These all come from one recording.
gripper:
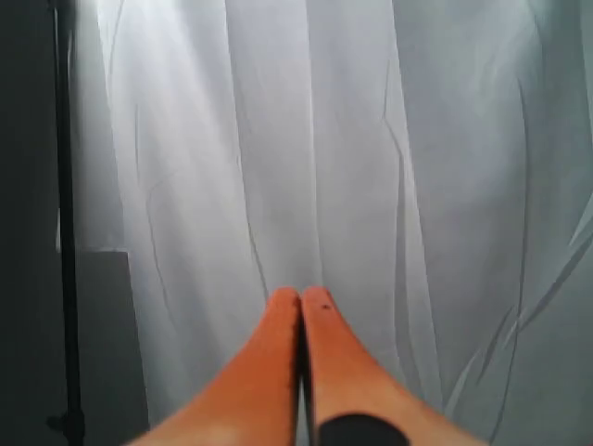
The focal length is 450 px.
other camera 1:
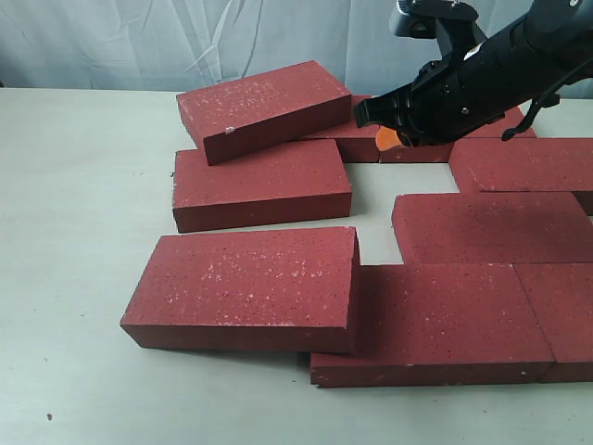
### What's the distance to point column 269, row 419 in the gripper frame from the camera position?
6.3 cm

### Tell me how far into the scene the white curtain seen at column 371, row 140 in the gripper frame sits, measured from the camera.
65.6 cm

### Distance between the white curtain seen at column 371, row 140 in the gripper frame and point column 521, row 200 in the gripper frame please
23.5 cm

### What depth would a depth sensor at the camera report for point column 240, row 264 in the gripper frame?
67.3 cm

